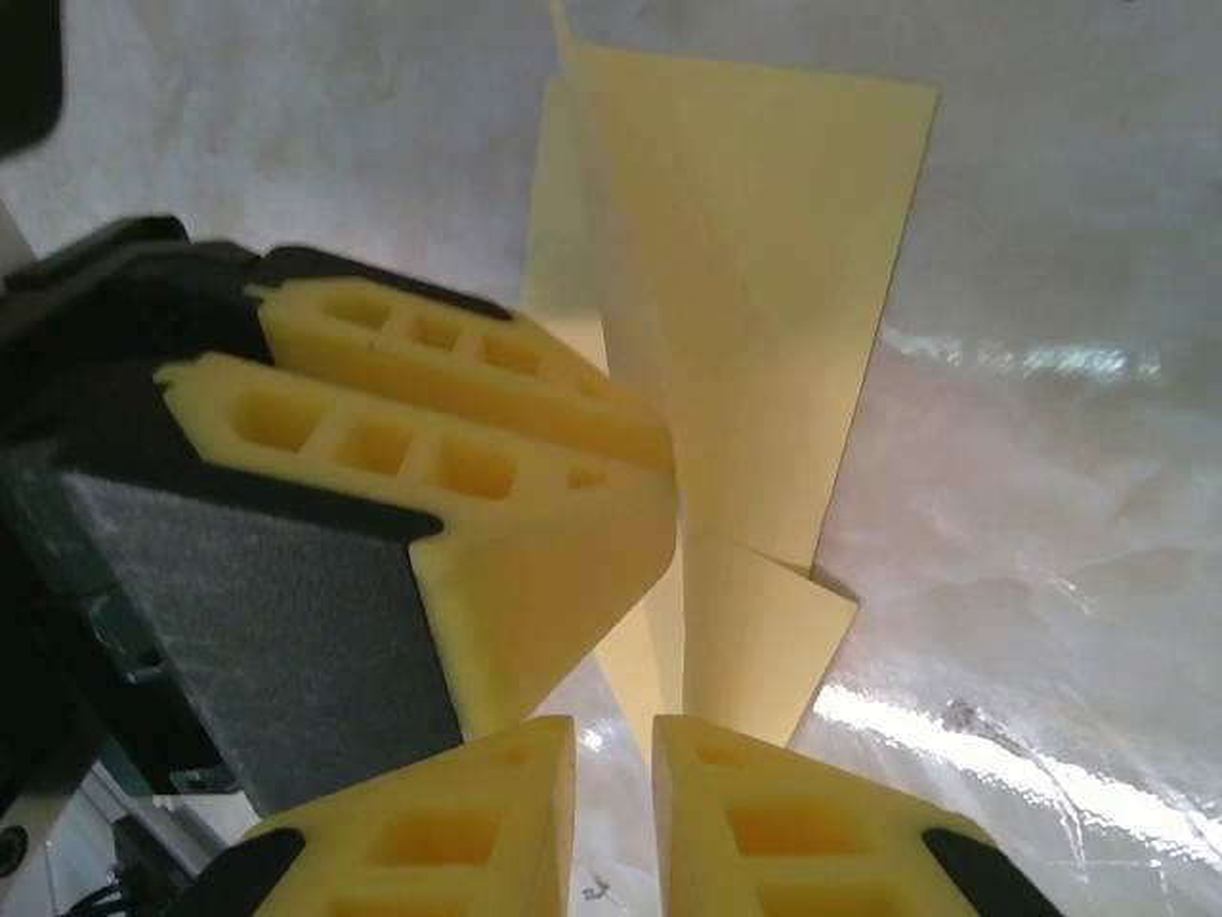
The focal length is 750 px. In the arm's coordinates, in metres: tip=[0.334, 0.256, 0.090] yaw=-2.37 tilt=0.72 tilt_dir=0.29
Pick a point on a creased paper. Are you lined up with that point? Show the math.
Creased paper: at (764, 287)
Where the gripper would land, going straight down: (851, 592)
Error right in the image ≈ -0.019 m
Error up in the image ≈ 0.063 m
Image right, in the arm's axes = (cos(yaw), sin(yaw)) = (cos(-2.37), sin(-2.37)) = (-0.717, -0.697)
Image up, in the arm's axes = (-sin(yaw), cos(yaw)) = (0.697, -0.717)
Move = error right × image right + error up × image up = -0.019 × (-0.717, -0.697) + 0.063 × (0.697, -0.717) = (0.058, -0.032) m
Goal = tip + move = (0.334, 0.256) + (0.058, -0.032) = (0.392, 0.224) m
Length of the move = √(0.058² + (-0.032)²) = 0.066 m
Lined up (within 0.02 m)? 0.066 ≥ 0.02, so no
